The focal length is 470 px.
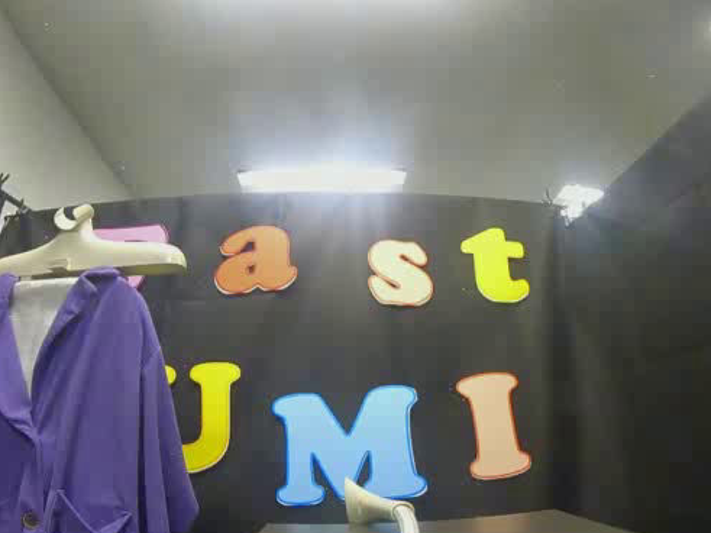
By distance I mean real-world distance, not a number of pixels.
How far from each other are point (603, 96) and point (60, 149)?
334.0 cm

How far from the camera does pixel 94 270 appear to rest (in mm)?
618

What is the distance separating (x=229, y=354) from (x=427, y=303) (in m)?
0.533

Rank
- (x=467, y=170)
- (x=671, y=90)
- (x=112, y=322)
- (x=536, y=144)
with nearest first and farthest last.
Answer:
(x=112, y=322), (x=671, y=90), (x=536, y=144), (x=467, y=170)

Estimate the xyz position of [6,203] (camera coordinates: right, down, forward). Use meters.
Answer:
(-1.264, -0.363, 1.406)

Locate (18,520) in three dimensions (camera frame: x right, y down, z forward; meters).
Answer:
(-0.416, 0.314, 0.382)

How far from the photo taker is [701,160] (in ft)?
2.504

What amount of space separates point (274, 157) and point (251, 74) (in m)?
0.911

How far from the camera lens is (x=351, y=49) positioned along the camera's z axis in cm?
243.4

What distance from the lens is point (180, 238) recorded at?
53.57 inches

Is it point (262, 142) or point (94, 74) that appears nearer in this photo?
point (94, 74)

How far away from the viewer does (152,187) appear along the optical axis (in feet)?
12.002

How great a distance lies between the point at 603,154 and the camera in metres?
3.119

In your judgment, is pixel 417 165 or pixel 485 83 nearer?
pixel 485 83

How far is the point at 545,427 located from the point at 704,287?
0.530 meters

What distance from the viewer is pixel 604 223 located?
1.088 m

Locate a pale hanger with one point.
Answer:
(81, 255)

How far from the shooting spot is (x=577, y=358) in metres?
1.025
